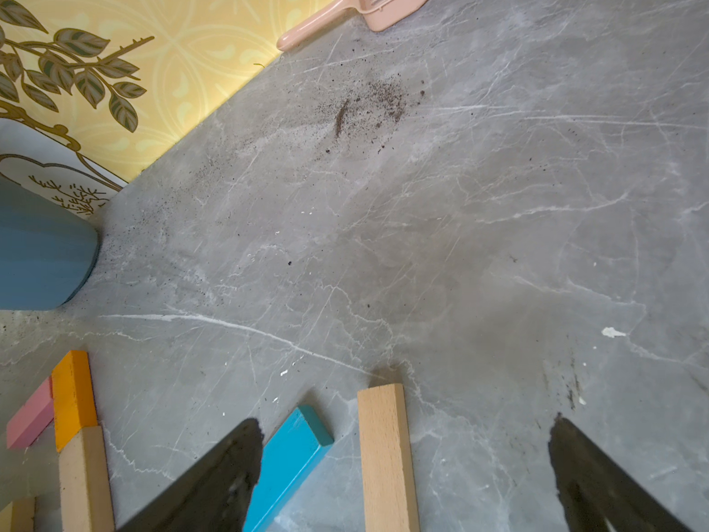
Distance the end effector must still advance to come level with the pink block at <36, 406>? About 14.0 cm.
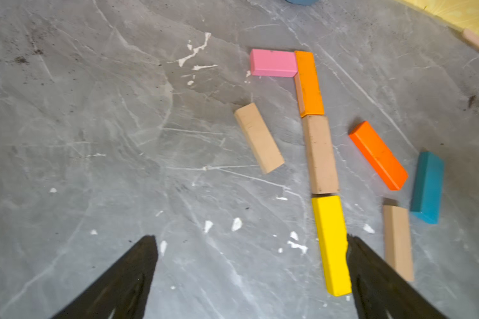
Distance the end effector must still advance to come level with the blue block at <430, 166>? About 18.3 cm.
